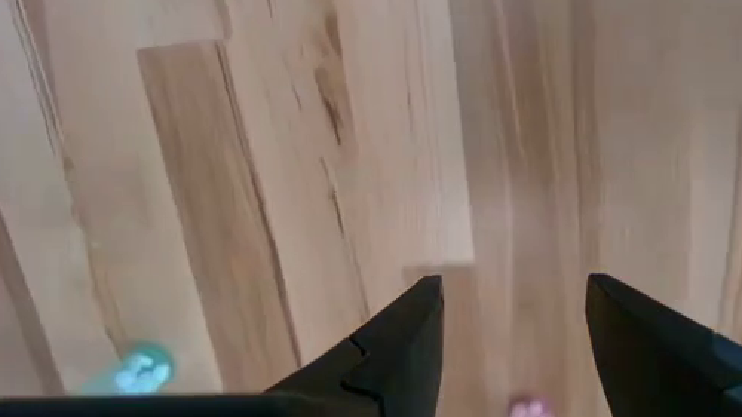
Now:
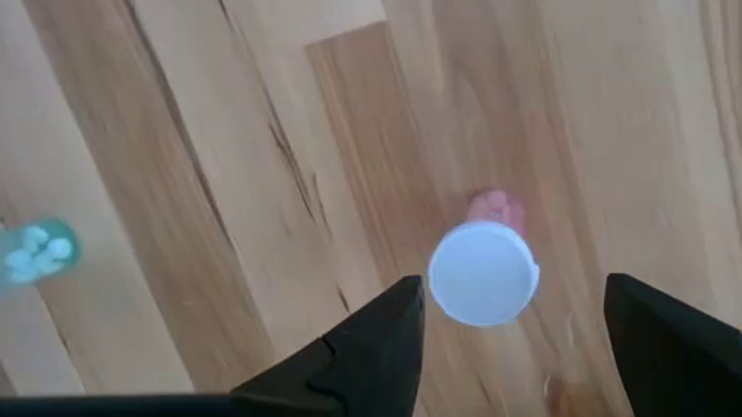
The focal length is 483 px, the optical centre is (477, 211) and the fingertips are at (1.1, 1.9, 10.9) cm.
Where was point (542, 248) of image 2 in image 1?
out of view
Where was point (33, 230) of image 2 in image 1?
[139, 356]
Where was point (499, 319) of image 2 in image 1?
out of view
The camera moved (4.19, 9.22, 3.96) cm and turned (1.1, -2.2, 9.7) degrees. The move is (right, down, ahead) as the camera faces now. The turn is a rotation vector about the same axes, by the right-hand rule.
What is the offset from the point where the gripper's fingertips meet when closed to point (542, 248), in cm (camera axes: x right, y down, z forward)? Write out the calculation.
Match in image 1: out of view, so can't triangulate
Estimated depth ≈ 18.0 cm
Right of the camera = (x − centre x) × depth / focal length = (542 − 477) × 18.0 / 483 = 2.4 cm
Down from the camera = (y − centre y) × depth / focal length = (248 − 211) × 18.0 / 483 = 1.4 cm
Offset = (right, down, depth) − fingertips = (2.4, 1.4, 18.0) − (1.1, 1.9, 10.9) = (1.3, -0.5, 7.1) cm
Between the fingers? no
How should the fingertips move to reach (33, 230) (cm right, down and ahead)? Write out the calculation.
Match in image 1: (139, 356)
Lens distortion: small
Corrected for the turn = (139, 356) rotated by (-1.1, 2.2, -9.7) degrees = (193, 415)
Parallax in y = 415 − 230 = 185 px
Pixels from centre = 415 − 211 = 204 px
Depth = (focal length × move down − pixels from centre × move ahead) / parallax = (483 × 9.22 − 204 × 3.96) / 185 = (4453.26 − 807.84) / 185 = 3645.42 / 185 = 19.7 cm
Right of the camera ≈ -18.4 cm
Down from the camera ≈ 0.8 cm
Offset = (right, down, depth) − fingertips = (-18.4, 0.8, 19.7) − (1.1, 1.9, 10.9) = (-19.5, -1.1, 8.8) cm
Between the fingers? no
